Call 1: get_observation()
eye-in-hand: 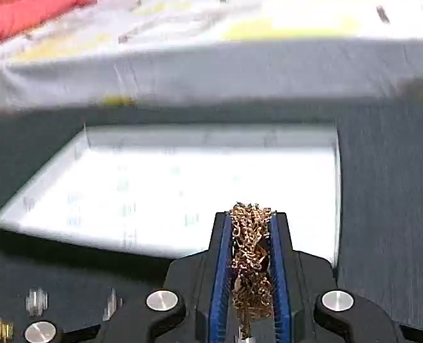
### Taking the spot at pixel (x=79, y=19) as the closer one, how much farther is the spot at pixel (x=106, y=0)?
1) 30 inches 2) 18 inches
2)

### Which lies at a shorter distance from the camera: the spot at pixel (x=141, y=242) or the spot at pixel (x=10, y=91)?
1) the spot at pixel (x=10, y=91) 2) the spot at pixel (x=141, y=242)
2)

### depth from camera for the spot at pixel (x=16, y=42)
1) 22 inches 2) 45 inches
2)

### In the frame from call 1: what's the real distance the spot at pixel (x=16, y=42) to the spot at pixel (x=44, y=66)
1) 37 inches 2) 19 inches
2)

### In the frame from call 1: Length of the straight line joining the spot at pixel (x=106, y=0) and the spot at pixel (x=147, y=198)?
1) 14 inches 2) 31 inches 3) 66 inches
3)

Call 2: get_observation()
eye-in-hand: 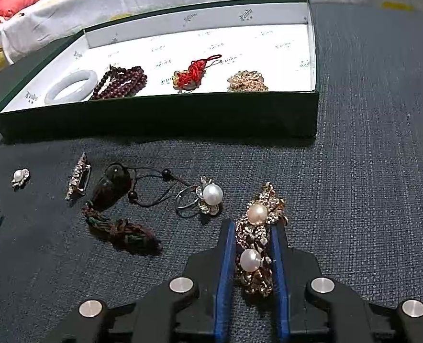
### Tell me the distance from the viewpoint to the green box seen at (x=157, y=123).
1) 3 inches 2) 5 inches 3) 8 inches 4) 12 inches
3)

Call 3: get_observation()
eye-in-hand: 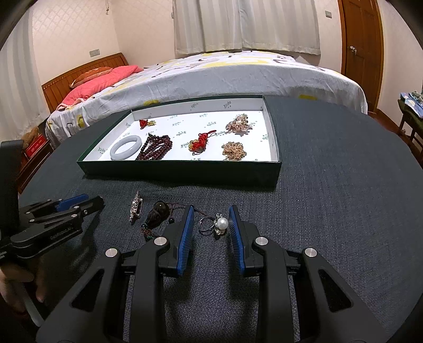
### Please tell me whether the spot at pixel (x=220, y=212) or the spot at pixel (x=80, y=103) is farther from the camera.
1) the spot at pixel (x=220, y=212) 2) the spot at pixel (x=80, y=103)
2)

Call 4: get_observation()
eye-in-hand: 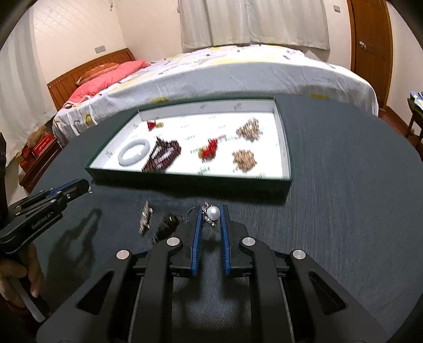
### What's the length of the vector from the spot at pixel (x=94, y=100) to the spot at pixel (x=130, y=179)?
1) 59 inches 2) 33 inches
2)

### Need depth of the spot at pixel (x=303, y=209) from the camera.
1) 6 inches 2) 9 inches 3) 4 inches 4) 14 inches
1)

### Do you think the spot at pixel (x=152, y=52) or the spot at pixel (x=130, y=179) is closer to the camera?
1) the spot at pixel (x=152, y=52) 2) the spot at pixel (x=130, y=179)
2)

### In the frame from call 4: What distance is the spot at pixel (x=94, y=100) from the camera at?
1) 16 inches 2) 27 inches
2)

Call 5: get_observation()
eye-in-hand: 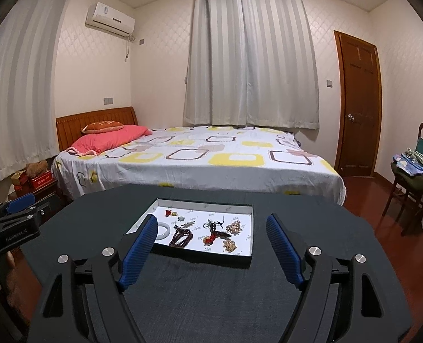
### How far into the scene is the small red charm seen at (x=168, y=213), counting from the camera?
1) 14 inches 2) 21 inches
2)

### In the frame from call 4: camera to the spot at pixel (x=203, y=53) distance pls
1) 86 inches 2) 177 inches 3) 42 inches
3)

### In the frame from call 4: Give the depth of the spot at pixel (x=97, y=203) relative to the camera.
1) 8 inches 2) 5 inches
1)

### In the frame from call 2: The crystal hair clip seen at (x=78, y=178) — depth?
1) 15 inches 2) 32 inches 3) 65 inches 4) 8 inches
4)

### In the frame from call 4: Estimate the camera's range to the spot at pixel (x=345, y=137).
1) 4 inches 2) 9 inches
2)

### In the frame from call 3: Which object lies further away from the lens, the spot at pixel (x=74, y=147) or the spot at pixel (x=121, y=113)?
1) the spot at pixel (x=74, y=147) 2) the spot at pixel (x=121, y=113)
2)

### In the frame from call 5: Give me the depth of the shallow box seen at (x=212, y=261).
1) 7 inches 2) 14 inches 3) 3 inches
2)

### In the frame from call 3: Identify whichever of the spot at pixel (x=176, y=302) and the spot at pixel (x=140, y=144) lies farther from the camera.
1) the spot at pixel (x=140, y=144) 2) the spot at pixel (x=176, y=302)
1)

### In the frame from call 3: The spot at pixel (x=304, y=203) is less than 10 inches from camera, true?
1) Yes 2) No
1)

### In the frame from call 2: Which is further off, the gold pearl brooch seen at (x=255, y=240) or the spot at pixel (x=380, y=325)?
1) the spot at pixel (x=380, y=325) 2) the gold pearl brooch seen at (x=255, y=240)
2)

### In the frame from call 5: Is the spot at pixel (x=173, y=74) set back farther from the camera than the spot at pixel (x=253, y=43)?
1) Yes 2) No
1)

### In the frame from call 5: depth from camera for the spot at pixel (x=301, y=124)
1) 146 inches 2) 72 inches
2)

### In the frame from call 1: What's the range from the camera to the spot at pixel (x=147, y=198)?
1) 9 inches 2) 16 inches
2)

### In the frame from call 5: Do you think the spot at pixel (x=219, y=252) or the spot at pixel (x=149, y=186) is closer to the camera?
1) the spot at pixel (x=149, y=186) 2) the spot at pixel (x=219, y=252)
2)

